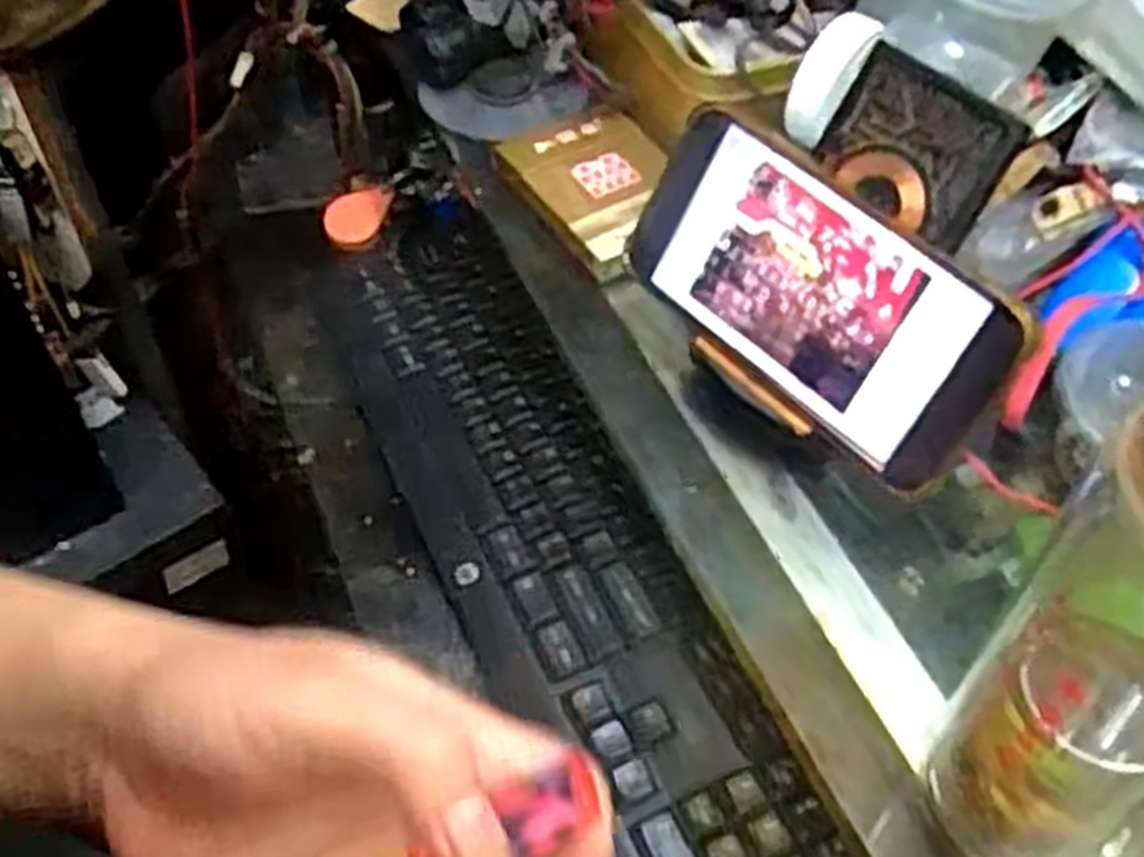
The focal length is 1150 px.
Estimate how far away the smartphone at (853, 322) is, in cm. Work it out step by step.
Edges: (658, 183), (981, 416)
Real span parallel to the image plane ≈ 15.1 cm
Span in the image = √((981 − 658)² + (416 − 183)²) = 398 px
Distance = focal length × real span / span in the image = 1150 × 15.1 / 398 = 43.6 cm
